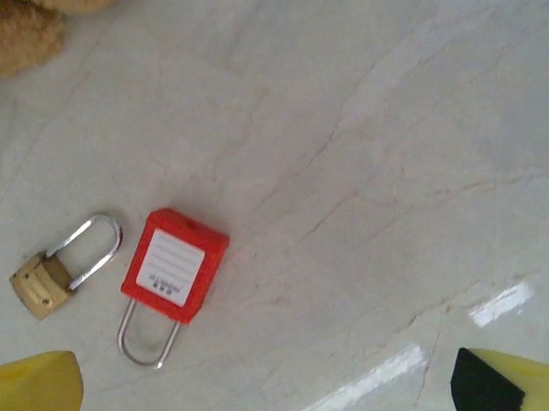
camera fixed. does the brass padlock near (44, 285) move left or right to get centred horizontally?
right
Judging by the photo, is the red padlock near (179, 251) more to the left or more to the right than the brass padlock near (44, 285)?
right
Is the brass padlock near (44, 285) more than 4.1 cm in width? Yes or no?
No.
